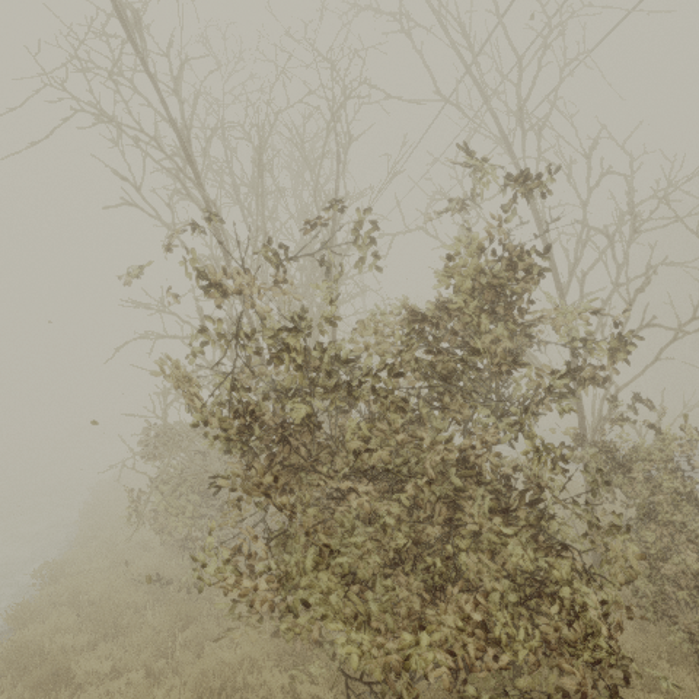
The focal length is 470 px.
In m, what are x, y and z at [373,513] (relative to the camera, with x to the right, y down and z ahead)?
(0.23, 1.52, 4.52)

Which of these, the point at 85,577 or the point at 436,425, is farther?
the point at 85,577

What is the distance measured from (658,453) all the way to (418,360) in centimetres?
430

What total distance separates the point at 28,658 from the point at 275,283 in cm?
735

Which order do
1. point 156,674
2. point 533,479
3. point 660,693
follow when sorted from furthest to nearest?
1. point 156,674
2. point 660,693
3. point 533,479

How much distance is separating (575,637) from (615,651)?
29 cm

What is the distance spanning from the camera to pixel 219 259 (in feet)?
26.1

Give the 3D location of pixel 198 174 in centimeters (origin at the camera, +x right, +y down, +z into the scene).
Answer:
(-218, -257, 662)

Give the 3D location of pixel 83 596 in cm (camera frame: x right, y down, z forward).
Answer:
(-520, 479, 969)

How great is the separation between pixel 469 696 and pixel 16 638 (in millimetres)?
6634

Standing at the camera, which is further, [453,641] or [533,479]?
[533,479]

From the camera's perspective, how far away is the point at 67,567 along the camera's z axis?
1219 cm

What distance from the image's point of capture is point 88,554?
40.5 feet

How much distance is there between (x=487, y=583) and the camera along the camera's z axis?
3.88 m

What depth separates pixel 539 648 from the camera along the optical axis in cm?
414

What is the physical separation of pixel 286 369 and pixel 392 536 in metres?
1.96

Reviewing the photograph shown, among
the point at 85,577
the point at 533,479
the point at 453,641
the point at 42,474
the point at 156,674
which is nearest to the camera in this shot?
the point at 453,641

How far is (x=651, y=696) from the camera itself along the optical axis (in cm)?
543

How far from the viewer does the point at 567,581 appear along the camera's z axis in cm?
424

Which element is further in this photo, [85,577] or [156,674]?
[85,577]
